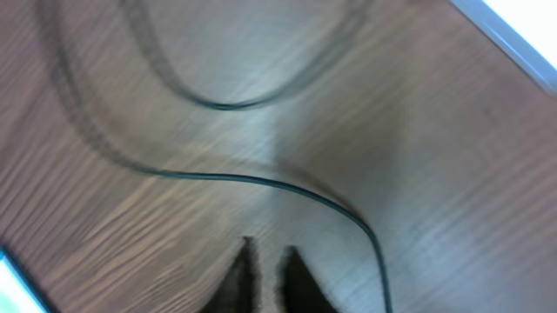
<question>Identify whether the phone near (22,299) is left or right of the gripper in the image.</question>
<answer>left</answer>
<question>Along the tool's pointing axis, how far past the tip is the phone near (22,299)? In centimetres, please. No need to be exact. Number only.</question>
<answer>10</answer>
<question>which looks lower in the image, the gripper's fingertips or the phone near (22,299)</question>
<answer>the phone near (22,299)</answer>
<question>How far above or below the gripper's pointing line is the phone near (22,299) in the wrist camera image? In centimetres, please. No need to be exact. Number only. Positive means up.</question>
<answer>-15</answer>
